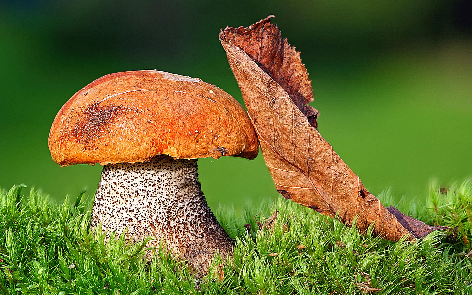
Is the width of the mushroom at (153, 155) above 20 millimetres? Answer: Yes.
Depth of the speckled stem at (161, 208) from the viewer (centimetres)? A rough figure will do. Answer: 17 centimetres.
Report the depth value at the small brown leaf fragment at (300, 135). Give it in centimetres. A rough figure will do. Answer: 15 centimetres.
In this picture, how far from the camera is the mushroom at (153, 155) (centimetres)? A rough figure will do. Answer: 15 centimetres.
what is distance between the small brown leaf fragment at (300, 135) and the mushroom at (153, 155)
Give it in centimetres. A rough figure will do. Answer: 4 centimetres.
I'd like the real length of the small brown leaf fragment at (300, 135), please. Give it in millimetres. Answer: 74 millimetres.
